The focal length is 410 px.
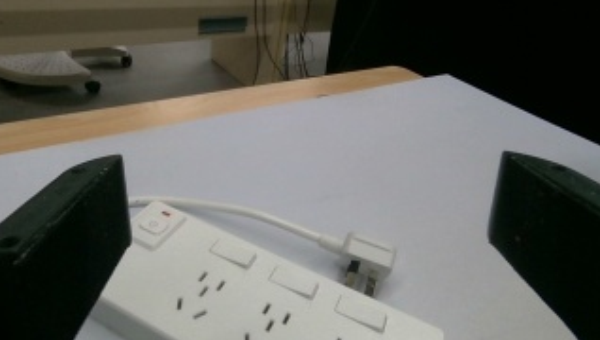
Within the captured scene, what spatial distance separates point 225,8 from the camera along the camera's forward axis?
1.498 metres

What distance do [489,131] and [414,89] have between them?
13.2 centimetres

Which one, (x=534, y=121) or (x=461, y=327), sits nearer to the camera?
(x=461, y=327)

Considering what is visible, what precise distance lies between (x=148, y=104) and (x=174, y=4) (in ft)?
3.401

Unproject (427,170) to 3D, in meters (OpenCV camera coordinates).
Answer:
(0.134, 0.000, 0.449)

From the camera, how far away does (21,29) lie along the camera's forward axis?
1.137 m

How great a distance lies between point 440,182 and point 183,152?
263 mm

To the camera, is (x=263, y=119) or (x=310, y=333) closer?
(x=310, y=333)

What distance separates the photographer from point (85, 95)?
5.449ft

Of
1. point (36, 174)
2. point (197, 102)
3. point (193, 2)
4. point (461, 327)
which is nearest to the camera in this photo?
point (461, 327)

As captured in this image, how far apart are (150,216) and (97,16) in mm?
1228

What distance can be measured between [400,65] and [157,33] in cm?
85.2

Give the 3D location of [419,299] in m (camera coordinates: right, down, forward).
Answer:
(0.084, 0.091, 0.303)

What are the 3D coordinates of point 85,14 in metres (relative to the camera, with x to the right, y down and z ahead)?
(-0.681, -0.495, 1.221)

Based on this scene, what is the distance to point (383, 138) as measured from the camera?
1.621 feet

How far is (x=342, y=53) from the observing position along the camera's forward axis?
160.1cm

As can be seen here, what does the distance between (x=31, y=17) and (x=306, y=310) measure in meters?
1.320

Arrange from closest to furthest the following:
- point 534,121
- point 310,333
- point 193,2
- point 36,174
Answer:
point 310,333 < point 36,174 < point 534,121 < point 193,2

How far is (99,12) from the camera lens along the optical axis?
1.244 metres

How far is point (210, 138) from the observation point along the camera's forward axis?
427mm

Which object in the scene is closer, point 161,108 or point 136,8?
point 161,108

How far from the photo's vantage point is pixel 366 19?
1456 millimetres

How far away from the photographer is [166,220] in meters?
0.282
